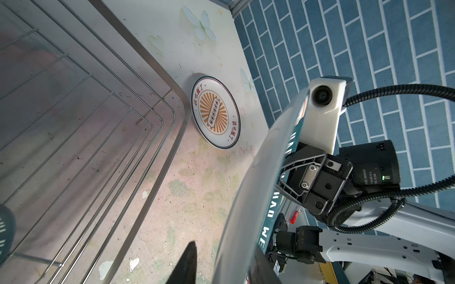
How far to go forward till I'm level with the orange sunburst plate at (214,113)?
approx. 35.1 centimetres
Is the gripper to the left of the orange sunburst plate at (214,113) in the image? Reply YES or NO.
NO
